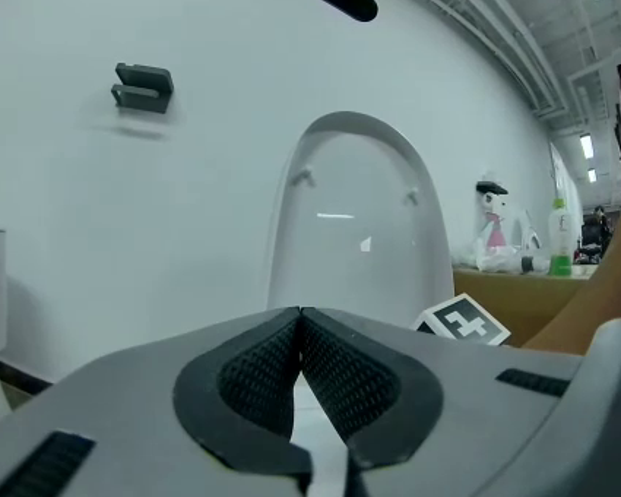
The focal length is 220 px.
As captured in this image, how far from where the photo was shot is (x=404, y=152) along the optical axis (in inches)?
19.40

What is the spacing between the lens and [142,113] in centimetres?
49.3

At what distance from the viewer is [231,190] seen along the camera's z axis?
2.052 feet

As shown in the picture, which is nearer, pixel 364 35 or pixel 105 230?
pixel 105 230

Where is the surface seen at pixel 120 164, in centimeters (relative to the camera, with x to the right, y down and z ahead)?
(-56.5, -22.4, 49.0)

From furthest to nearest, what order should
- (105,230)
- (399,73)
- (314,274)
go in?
(399,73) → (105,230) → (314,274)

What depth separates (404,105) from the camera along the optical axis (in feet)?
2.986

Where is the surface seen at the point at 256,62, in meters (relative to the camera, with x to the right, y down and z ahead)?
(-0.197, -0.679, 0.614)

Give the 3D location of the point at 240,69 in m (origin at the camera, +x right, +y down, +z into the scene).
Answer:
(-0.248, -0.627, 0.595)

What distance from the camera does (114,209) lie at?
498mm

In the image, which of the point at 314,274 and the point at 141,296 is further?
the point at 141,296

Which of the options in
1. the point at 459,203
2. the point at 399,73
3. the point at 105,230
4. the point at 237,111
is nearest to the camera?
the point at 105,230

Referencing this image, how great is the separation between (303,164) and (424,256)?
0.335m

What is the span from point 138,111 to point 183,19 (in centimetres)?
45.3

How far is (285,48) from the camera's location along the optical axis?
653mm

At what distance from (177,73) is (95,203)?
0.503 m

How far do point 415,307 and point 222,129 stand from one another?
2.379 feet

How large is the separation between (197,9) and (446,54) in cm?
170.1

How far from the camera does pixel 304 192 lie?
0.413 m

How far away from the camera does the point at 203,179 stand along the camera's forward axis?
59.0 centimetres

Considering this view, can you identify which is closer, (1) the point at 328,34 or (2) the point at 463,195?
(1) the point at 328,34

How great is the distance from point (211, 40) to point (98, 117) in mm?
494

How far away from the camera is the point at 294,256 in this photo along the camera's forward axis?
1.301ft
